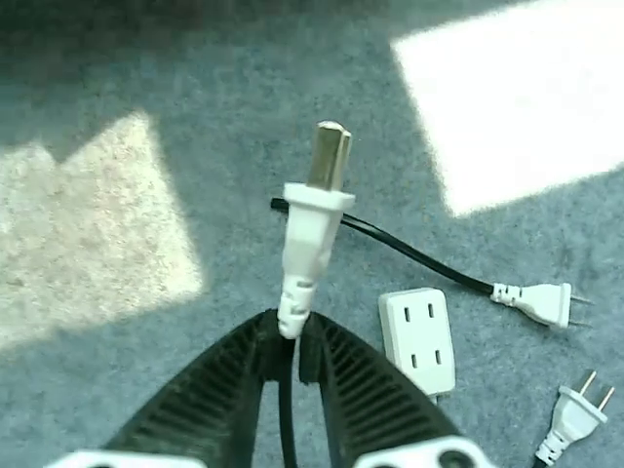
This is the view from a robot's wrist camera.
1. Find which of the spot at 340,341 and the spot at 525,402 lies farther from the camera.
the spot at 525,402
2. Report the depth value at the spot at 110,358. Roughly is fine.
21 cm
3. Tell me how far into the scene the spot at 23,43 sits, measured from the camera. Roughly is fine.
22 cm
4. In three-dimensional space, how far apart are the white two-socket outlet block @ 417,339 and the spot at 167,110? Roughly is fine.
17 cm
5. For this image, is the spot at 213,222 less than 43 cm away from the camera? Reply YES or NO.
YES
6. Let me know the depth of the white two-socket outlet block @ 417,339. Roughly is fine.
21 cm
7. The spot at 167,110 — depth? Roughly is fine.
23 cm
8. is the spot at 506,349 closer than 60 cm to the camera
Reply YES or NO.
YES
